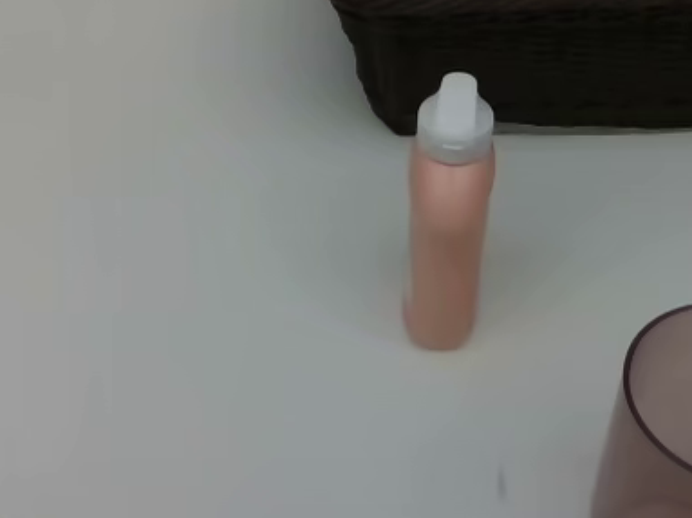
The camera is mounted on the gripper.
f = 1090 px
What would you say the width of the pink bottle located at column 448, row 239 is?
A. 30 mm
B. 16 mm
A
